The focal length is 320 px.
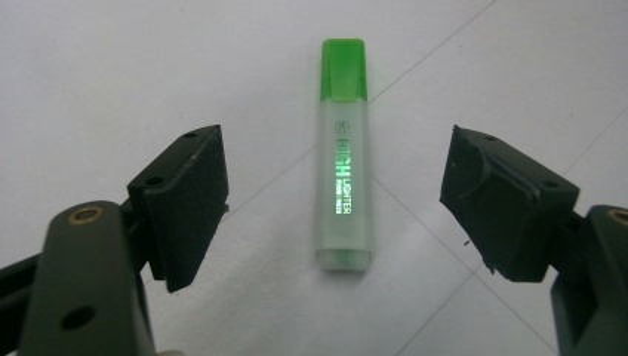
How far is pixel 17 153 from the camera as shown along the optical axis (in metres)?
0.172

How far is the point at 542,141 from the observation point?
0.522ft

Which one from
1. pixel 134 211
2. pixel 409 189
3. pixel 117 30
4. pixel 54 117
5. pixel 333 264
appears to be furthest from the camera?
pixel 117 30

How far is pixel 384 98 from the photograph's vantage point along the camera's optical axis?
17.3 centimetres

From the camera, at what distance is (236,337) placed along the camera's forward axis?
0.133 meters

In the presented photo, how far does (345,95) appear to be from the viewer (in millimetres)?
159

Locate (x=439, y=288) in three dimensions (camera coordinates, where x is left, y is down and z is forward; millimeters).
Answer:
(-53, 47, 136)

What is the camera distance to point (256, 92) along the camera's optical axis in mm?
178

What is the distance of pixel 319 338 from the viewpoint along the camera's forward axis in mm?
132

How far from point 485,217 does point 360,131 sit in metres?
0.076

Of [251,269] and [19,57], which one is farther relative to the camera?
[19,57]

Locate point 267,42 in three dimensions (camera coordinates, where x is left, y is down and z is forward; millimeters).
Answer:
(28, -81, 192)

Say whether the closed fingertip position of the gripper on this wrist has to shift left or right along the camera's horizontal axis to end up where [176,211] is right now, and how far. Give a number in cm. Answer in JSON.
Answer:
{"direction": "left", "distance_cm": 3.7}

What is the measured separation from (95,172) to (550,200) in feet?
0.625

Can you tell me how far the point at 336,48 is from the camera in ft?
0.560

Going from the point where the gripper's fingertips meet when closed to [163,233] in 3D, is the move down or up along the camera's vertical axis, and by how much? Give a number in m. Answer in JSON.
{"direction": "down", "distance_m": 0.018}

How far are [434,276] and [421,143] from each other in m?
0.065

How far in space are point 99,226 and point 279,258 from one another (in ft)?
0.281

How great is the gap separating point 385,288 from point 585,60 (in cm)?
16.7

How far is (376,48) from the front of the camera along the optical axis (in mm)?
186

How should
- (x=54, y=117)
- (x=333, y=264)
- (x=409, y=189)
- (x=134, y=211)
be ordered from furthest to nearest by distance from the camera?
(x=54, y=117)
(x=409, y=189)
(x=333, y=264)
(x=134, y=211)

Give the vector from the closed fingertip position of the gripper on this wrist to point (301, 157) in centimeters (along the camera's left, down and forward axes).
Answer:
(1.1, -0.6, 5.5)

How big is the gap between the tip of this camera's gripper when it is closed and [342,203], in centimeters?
3.5

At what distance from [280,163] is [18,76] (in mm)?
172

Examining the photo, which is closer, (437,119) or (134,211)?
(134,211)

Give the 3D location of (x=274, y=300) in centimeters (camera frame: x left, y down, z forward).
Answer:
(1.7, 5.2, 13.8)
